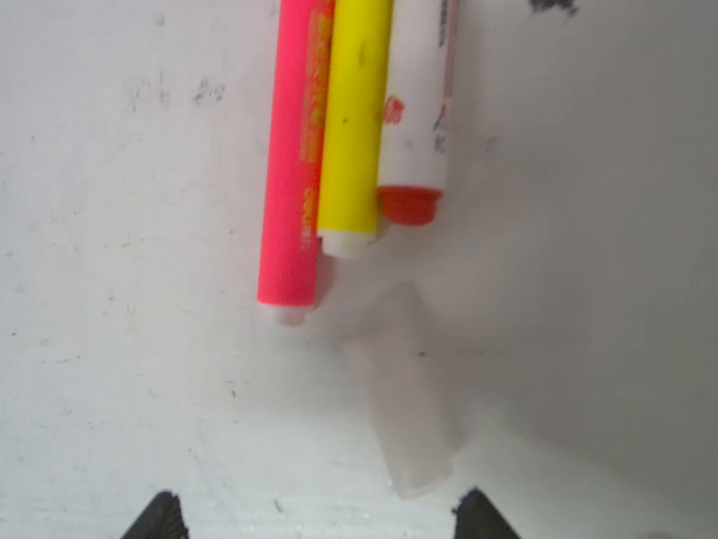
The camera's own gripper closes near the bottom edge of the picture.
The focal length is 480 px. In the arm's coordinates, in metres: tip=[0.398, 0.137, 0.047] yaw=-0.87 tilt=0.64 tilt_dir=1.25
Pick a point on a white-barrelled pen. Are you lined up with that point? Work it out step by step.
White-barrelled pen: pixel (422, 46)
Going straight down, the gripper lands at: (362, 455)
Offset right in the image ≈ 0.020 m
Offset up in the image ≈ 0.093 m
Image right, in the arm's axes = (cos(yaw), sin(yaw)) = (cos(-0.87), sin(-0.87)) = (0.645, -0.764)
Image up, in the arm's axes = (-sin(yaw), cos(yaw)) = (0.764, 0.645)
Move = offset right × image right + offset up × image up = 0.020 × (0.645, -0.764) + 0.093 × (0.764, 0.645) = (0.084, 0.045) m
New position = tip + move = (0.398, 0.137) + (0.084, 0.045) = (0.482, 0.182) m
Length of the move = √(0.084² + 0.045²) = 0.095 m
Lined up (within 0.02 m)? 0.095 ≥ 0.02, so no
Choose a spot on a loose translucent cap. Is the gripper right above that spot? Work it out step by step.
Loose translucent cap: pixel (404, 406)
Going straight down, the gripper lands at: (362, 455)
Offset right in the image ≈ 0.011 m
Offset up in the image ≈ 0.013 m
Image right, in the arm's axes = (cos(yaw), sin(yaw)) = (cos(-0.87), sin(-0.87)) = (0.645, -0.764)
Image up, in the arm's axes = (-sin(yaw), cos(yaw)) = (0.764, 0.645)
Move = offset right × image right + offset up × image up = 0.011 × (0.645, -0.764) + 0.013 × (0.764, 0.645) = (0.017, 0.000) m
New position = tip + move = (0.398, 0.137) + (0.017, 0.000) = (0.415, 0.137) m
Length of the move = √(0.017² + 0.000²) = 0.017 m
Lined up (within 0.02 m)? 0.017 < 0.02, so yes
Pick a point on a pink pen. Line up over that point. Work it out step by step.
Pink pen: pixel (295, 120)
Going straight down, the gripper lands at: (362, 455)
Offset right in the image ≈ -0.013 m
Offset up in the image ≈ 0.081 m
Image right, in the arm's axes = (cos(yaw), sin(yaw)) = (cos(-0.87), sin(-0.87)) = (0.645, -0.764)
Image up, in the arm's axes = (-sin(yaw), cos(yaw)) = (0.764, 0.645)
Move = offset right × image right + offset up × image up = -0.013 × (0.645, -0.764) + 0.081 × (0.764, 0.645) = (0.053, 0.062) m
New position = tip + move = (0.398, 0.137) + (0.053, 0.062) = (0.451, 0.199) m
Length of the move = √(0.053² + 0.062²) = 0.082 m
Lined up to begin with (within 0.02 m)? 0.082 ≥ 0.02, so no
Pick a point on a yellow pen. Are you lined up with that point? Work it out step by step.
Yellow pen: pixel (360, 46)
Going straight down, the gripper lands at: (362, 455)
Offset right in the image ≈ 0.005 m
Offset up in the image ≈ 0.097 m
Image right, in the arm's axes = (cos(yaw), sin(yaw)) = (cos(-0.87), sin(-0.87)) = (0.645, -0.764)
Image up, in the arm's axes = (-sin(yaw), cos(yaw)) = (0.764, 0.645)
Move = offset right × image right + offset up × image up = 0.005 × (0.645, -0.764) + 0.097 × (0.764, 0.645) = (0.077, 0.059) m
New position = tip + move = (0.398, 0.137) + (0.077, 0.059) = (0.475, 0.196) m
Length of the move = √(0.077² + 0.059²) = 0.097 m
Lined up (within 0.02 m)? 0.097 ≥ 0.02, so no
